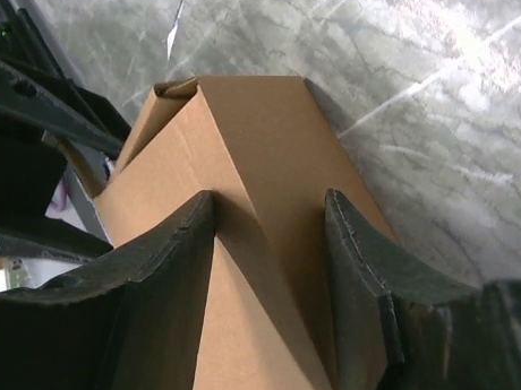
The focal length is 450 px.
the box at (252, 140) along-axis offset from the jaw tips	0.4 inches
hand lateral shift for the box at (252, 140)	0.2 inches left
